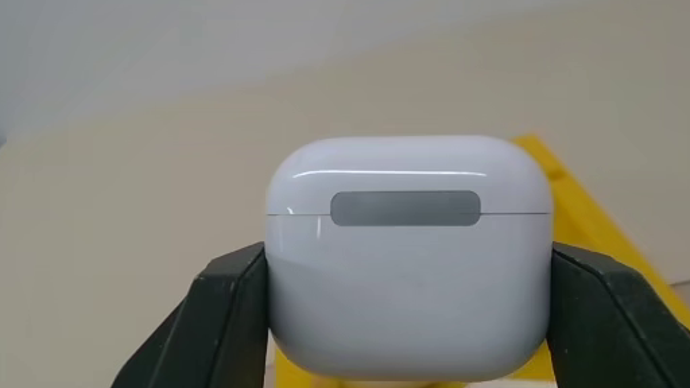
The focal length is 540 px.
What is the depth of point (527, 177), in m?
0.09
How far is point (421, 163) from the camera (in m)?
0.09
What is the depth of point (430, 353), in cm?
8.8
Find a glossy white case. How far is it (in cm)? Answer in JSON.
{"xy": [388, 301], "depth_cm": 8.7}
